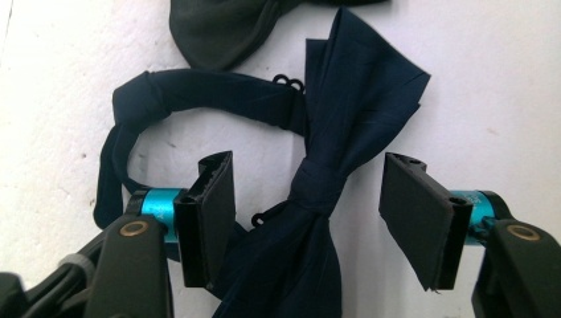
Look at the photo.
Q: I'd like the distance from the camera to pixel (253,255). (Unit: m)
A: 0.100 meters
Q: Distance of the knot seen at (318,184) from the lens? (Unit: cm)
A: 10.1 centimeters
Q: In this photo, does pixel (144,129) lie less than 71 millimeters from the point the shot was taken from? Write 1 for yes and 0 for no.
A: 0
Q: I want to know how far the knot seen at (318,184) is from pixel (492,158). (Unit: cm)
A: 7.8 centimeters
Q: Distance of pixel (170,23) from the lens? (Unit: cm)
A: 11.8 centimeters
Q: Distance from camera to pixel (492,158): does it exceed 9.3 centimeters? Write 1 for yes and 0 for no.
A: 1
